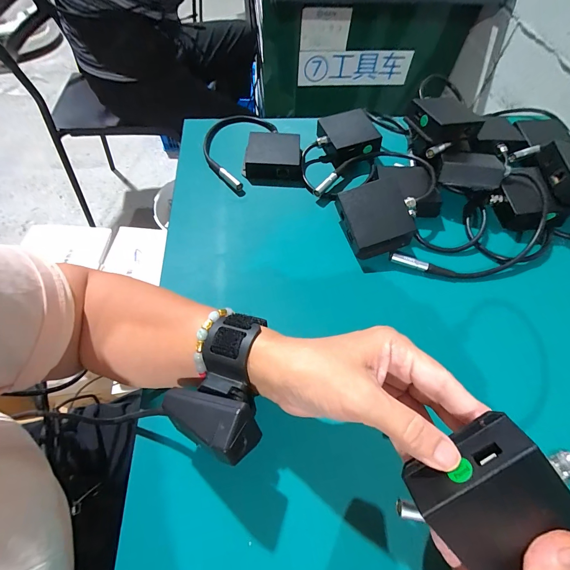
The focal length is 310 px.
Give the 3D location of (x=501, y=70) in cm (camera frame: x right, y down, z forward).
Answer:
(42.4, -42.1, 61.4)

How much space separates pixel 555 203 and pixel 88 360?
0.514m

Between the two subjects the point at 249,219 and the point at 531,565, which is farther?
the point at 249,219

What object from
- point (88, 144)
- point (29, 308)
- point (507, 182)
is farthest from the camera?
point (88, 144)

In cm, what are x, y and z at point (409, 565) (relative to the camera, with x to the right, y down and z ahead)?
(8.7, 19.5, 21.8)

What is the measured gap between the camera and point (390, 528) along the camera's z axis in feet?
0.751

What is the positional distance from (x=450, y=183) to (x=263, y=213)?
0.745 feet

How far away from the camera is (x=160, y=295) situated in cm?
26.0

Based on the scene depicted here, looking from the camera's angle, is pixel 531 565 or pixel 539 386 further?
pixel 539 386

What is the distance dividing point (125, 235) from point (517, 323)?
2.762 ft

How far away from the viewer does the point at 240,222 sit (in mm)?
386

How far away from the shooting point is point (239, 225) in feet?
1.256

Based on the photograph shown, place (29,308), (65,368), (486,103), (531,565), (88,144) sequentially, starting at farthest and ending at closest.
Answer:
(88,144) → (486,103) → (65,368) → (29,308) → (531,565)

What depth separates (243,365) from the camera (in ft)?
0.688

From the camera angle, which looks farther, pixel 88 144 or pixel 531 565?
pixel 88 144

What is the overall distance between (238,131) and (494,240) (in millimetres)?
372

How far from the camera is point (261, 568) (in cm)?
21.8

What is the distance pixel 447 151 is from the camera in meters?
0.413

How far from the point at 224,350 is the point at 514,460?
0.168 meters

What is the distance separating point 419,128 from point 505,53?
15.79 inches

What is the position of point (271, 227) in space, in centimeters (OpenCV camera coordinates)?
(-1.6, -6.9, 38.0)

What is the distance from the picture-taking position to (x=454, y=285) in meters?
0.340

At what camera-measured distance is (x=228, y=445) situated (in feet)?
0.602
